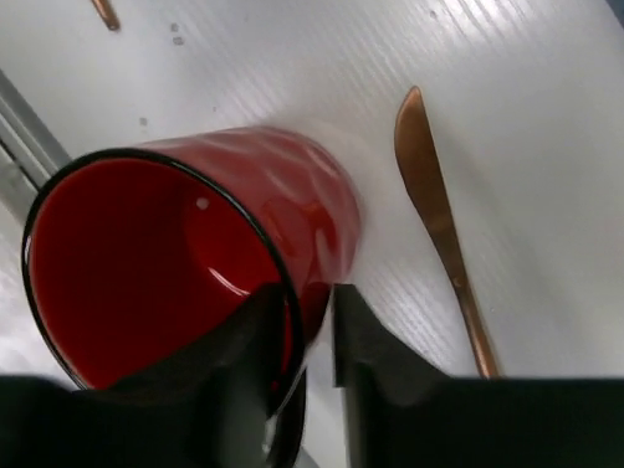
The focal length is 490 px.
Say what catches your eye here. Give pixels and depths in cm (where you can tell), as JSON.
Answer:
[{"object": "mug", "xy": [190, 248], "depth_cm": 20.5}, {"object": "black handle", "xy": [286, 435]}]

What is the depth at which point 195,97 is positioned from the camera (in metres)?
0.20

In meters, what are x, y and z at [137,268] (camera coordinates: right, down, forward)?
(-0.063, 0.013, 0.178)

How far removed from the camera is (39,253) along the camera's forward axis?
14.6cm

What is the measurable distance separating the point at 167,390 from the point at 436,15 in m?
0.15

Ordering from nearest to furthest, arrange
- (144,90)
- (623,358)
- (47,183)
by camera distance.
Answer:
(47,183), (623,358), (144,90)

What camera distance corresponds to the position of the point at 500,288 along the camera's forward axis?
188 millimetres

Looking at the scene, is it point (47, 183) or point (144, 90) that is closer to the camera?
point (47, 183)

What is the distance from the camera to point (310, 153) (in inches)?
7.15

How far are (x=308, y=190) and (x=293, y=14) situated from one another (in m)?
0.07

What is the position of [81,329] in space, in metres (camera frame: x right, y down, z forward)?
(-0.074, 0.031, 0.159)

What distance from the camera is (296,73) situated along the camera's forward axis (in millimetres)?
187

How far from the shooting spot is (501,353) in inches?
7.74

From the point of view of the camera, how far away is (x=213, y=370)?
8.2 cm

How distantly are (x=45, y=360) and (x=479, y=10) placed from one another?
278 millimetres

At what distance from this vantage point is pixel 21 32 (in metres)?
0.22

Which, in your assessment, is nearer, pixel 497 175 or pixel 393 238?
pixel 497 175

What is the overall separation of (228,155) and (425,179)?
82 mm
